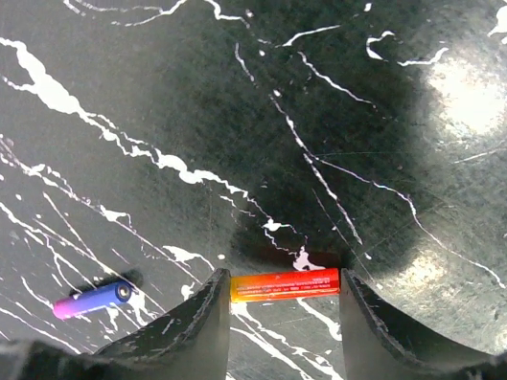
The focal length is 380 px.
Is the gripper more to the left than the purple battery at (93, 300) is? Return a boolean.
false

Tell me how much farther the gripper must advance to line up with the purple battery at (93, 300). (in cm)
0.8cm

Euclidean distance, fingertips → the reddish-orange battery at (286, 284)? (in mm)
2mm

